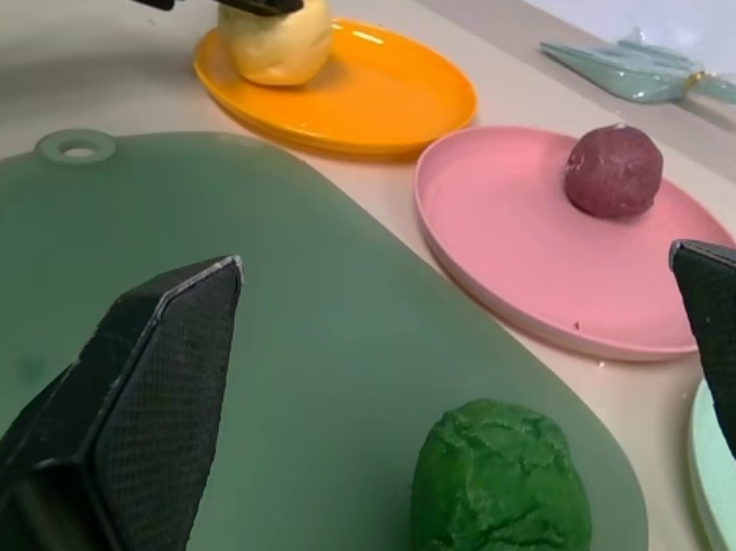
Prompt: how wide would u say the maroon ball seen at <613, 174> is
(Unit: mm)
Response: About 55 millimetres.

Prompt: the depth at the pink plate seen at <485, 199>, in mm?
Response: About 372 millimetres.

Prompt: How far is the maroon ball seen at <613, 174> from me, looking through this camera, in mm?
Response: About 359 millimetres.

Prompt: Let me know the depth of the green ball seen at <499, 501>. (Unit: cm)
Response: About 16.1 centimetres.

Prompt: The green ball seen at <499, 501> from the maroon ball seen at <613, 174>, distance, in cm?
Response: About 24.5 centimetres.

